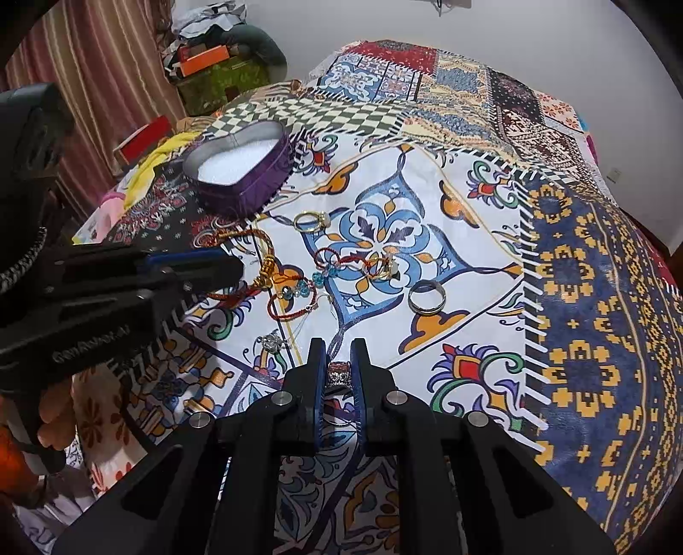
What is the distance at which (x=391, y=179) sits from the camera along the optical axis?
179 millimetres

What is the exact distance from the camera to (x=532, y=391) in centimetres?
7.6

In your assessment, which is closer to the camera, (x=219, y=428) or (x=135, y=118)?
(x=219, y=428)

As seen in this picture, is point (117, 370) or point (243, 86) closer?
point (117, 370)

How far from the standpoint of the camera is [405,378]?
115 mm

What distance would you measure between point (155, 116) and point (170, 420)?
6.260ft

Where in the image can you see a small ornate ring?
(339, 376)

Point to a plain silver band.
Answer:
(427, 298)

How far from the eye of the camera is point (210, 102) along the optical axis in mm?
1202

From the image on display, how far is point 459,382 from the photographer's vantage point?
0.100 meters

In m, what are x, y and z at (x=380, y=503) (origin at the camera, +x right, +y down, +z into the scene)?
(0.018, 0.084, 0.072)

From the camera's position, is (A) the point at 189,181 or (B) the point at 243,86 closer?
(A) the point at 189,181

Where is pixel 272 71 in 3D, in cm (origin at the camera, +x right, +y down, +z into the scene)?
(-40.0, -141.1, 131.4)

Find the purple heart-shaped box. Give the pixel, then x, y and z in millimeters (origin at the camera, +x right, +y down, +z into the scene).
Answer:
(243, 162), at (-76, -102, 201)

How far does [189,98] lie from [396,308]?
1865 mm

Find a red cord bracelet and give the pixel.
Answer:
(294, 305)

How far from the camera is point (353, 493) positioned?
0.078 m

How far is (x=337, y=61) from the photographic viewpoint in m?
0.477

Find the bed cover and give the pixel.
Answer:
(576,299)

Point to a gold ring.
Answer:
(310,221)

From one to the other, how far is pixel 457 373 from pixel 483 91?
64.5cm

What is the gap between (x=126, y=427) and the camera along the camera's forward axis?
4.04 inches

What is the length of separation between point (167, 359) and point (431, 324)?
0.152 meters
